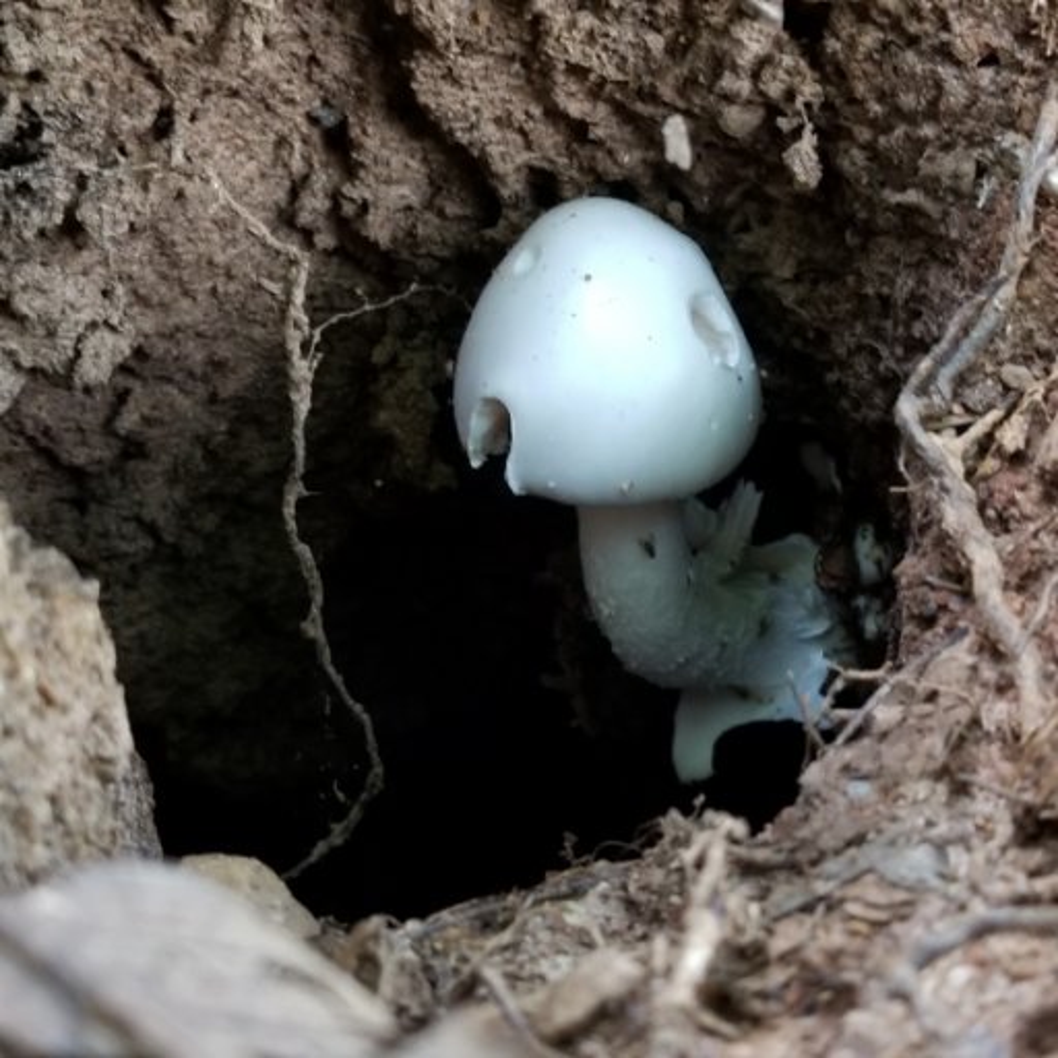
### How much jaw opening does the exposed root at column 292, row 490 require?
about 0.003 m

### Say the depth of the mushroom stem at column 711, row 614.
about 0.352 m

### How long is the white mushroom at column 637, row 459, measured along its longest visible side?
about 0.067 m

